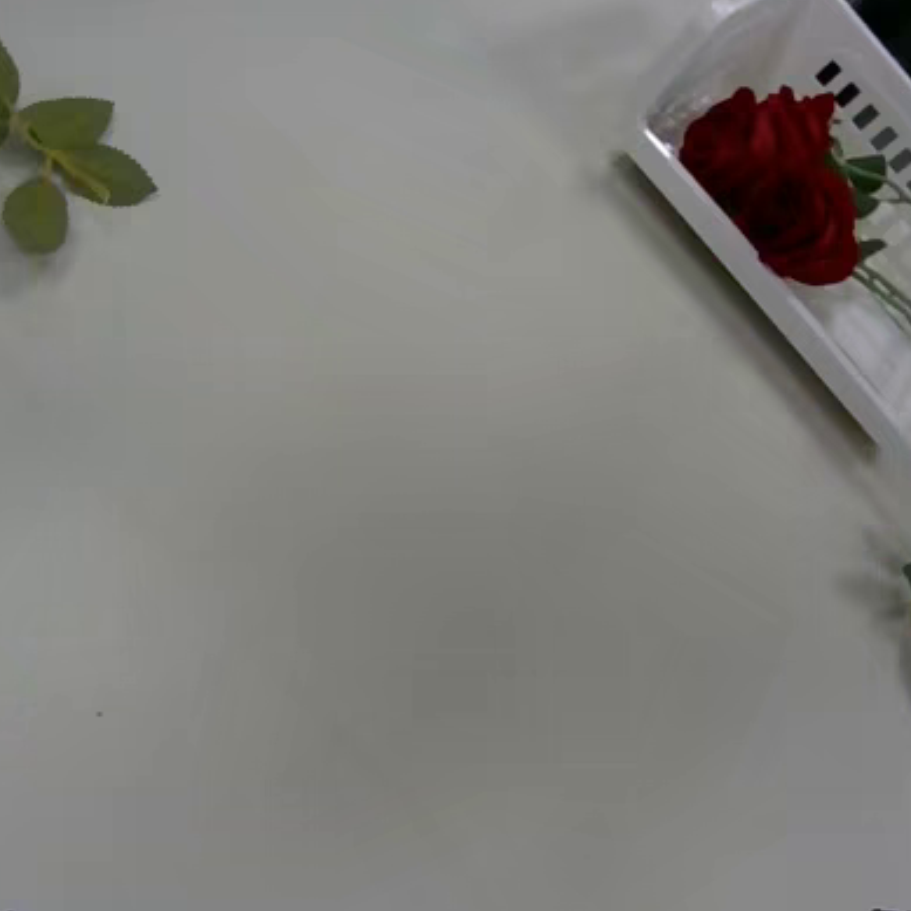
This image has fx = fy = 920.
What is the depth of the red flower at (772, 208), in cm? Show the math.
Real size ~ 14.3 cm
Edges: (749, 90), (786, 276)
Size in pixels = sqrt((786 - 749)**2 + (276 - 90)**2) = 190 px
Distance = focal length * real size / size in pixels = 920 * 14.3 / 190 = 69.2 cm
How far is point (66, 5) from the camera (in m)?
0.477
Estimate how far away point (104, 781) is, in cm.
33.5
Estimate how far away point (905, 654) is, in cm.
62.2
